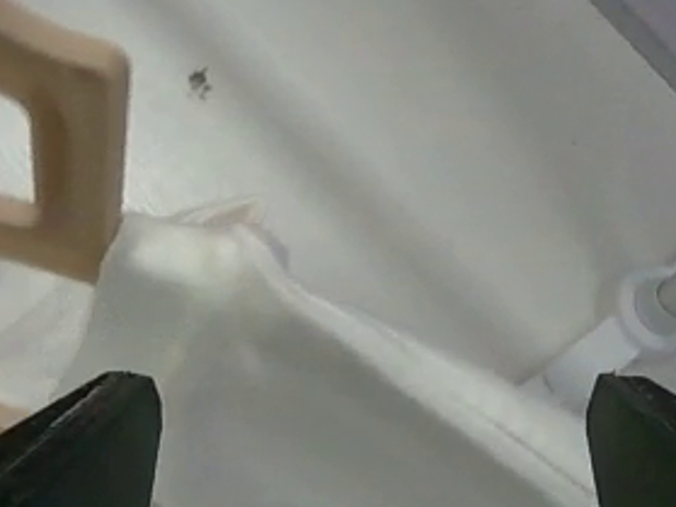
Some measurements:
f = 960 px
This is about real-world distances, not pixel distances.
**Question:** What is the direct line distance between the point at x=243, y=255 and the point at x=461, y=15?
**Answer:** Estimated: 48.1 cm.

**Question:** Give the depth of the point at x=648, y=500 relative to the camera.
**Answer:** Estimated at 11.7 cm.

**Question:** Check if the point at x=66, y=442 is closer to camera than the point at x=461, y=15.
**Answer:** Yes

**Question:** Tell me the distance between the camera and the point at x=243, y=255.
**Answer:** The camera is 19.4 cm from the point at x=243, y=255.

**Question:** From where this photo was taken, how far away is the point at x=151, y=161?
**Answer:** About 55.6 cm.

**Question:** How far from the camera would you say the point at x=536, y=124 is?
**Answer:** Looks like 62.2 cm.

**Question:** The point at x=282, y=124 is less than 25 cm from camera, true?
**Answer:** No

